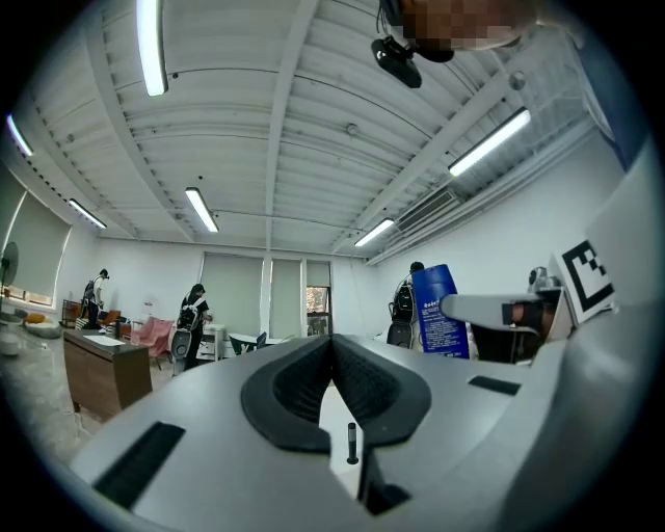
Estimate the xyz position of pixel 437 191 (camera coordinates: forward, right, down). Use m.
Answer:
(2.064, 1.705, -1.123)

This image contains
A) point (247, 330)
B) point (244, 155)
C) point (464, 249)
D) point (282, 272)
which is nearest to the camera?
point (244, 155)

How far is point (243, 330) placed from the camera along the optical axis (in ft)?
10.319

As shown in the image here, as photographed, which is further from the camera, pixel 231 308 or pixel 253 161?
pixel 231 308

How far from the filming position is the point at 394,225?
316.6cm

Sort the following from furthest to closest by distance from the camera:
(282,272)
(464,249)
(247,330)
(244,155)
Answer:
(282,272)
(247,330)
(464,249)
(244,155)

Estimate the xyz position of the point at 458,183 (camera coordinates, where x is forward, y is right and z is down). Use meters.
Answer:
(1.918, 2.049, -1.264)

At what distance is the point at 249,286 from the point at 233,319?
0.869 meters

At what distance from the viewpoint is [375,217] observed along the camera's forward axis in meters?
2.904

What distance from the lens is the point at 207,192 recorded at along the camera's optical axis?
190.8 cm

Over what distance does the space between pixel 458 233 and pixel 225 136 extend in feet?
12.480

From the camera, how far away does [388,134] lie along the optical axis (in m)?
1.341

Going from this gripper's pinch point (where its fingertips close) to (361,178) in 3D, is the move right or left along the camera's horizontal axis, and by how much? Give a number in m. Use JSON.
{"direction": "right", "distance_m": 0.418}

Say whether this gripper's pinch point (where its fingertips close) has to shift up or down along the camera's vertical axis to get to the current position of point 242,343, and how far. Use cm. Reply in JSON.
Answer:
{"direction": "down", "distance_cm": 129.7}

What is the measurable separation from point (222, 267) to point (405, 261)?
449.4 cm

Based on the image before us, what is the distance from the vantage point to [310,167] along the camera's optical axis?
1.785m

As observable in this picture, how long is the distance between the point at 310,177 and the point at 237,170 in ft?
3.153

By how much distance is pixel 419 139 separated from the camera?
135.2cm

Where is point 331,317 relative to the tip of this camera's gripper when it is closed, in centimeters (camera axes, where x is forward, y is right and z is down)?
(378.8, 4.3, 136.2)

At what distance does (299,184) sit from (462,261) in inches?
120.07

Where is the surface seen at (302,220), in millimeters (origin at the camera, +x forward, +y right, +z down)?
(2574, -458, -708)

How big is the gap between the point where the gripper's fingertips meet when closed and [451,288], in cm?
14.2

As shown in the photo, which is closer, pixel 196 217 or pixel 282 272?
pixel 196 217

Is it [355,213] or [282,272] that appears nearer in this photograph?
[355,213]

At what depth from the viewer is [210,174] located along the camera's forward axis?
161.4cm

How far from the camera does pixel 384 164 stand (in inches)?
68.52

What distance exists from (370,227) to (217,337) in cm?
384.2
